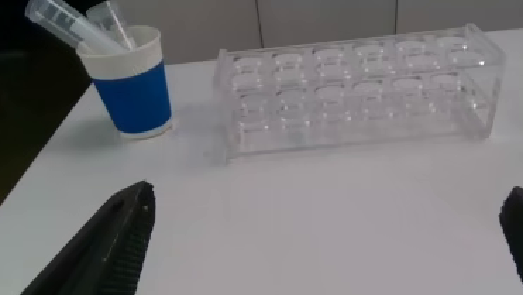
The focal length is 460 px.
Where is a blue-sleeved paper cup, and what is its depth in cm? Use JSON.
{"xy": [126, 74], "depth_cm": 41.5}
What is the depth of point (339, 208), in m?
0.352
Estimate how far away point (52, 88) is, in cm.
255.9
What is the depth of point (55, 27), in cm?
39.8
